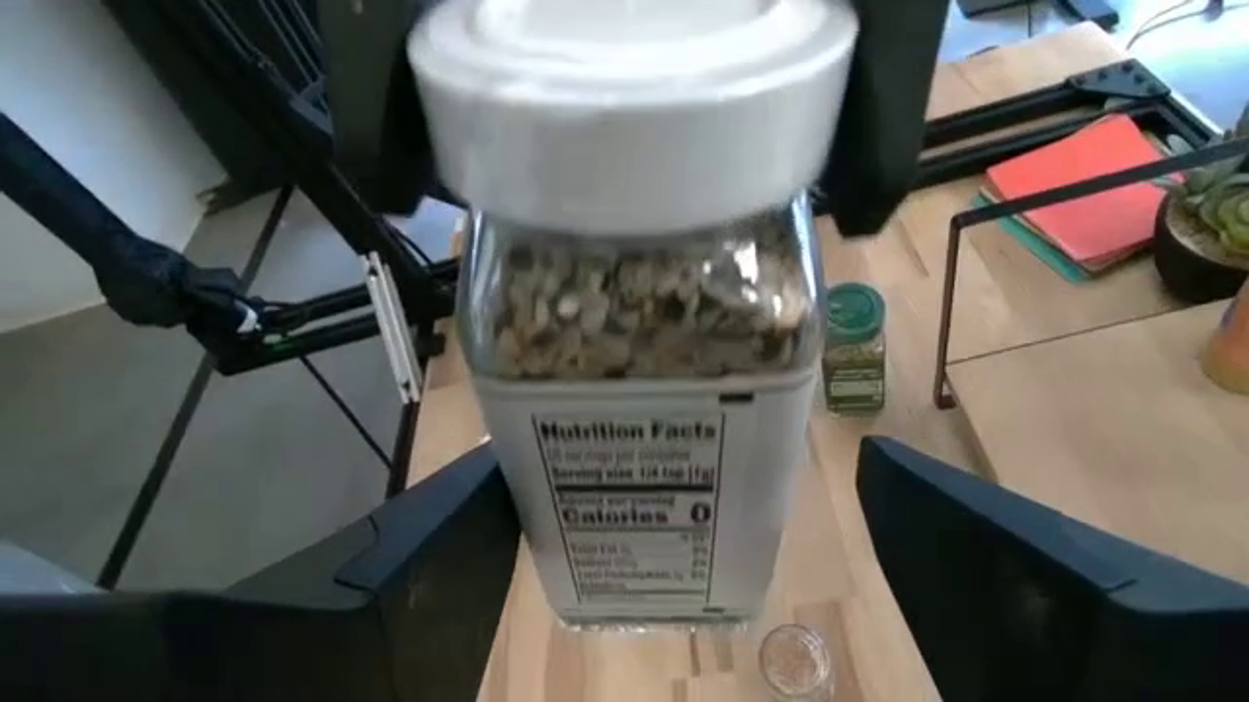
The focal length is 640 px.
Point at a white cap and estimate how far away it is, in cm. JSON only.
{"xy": [631, 116], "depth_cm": 5.0}
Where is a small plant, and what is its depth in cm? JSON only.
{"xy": [1212, 188], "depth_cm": 41.5}
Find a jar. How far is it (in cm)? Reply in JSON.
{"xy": [855, 303], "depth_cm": 41.5}
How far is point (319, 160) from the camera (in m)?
0.543
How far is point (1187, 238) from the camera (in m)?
0.429
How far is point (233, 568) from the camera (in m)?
1.586
